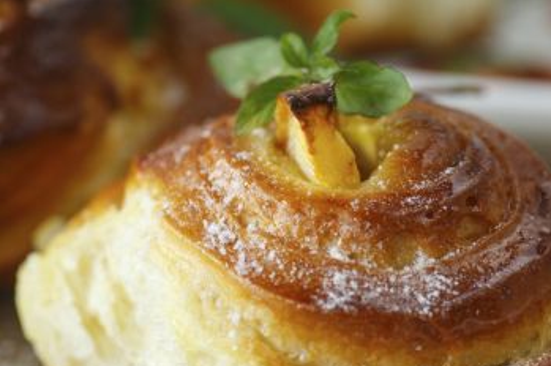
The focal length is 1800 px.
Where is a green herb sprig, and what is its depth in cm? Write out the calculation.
Location: (303, 68)
Endpoints: (212, 68), (408, 81)
Span in pixels = √((408 − 212)² + (81 − 68)²) = 196 px
True span ≈ 2.9 cm
Depth = focal length × true span ÷ span in pixels = 1800 × 2.9 ÷ 196 = 26.6 cm
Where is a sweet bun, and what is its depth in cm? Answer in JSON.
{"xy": [335, 309], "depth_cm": 24.8}
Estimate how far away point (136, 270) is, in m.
0.267
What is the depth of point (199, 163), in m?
0.266
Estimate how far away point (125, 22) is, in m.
0.342
